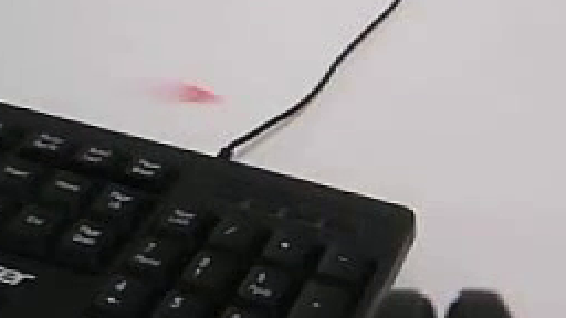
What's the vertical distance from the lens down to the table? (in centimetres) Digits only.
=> 27.1
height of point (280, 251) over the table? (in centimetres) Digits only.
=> 2.5
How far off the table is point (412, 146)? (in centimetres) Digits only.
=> 0.0
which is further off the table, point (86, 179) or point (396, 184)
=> point (86, 179)
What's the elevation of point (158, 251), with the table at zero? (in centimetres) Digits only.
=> 2.6
